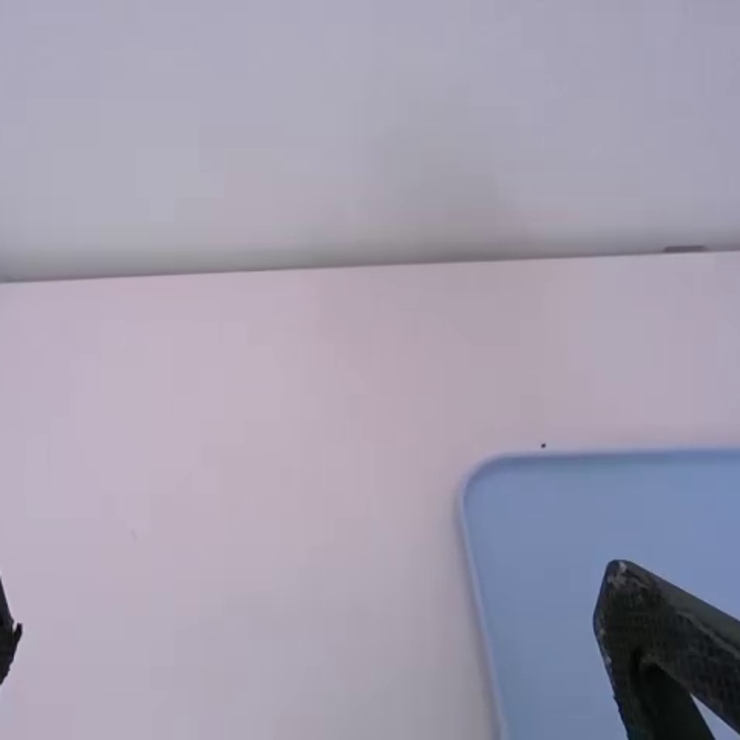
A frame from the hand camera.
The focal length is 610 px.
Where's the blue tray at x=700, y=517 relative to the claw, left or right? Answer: right
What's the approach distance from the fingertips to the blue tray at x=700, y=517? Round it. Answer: 20 centimetres
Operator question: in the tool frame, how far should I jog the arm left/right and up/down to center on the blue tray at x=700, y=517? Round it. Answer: right by 22 centimetres, down by 15 centimetres
